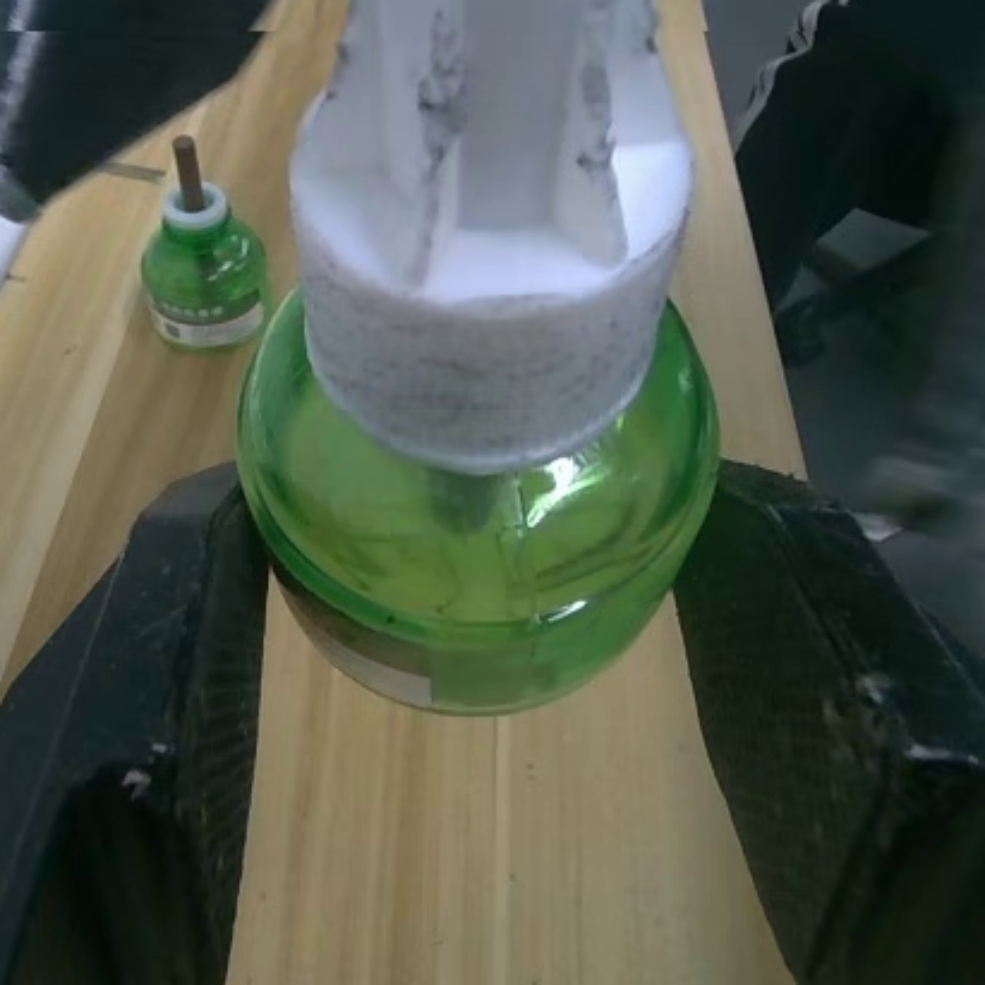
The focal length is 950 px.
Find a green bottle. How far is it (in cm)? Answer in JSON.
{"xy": [475, 494], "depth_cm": 6.8}
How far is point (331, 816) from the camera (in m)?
0.236
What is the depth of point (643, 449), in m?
0.070
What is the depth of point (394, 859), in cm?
23.0
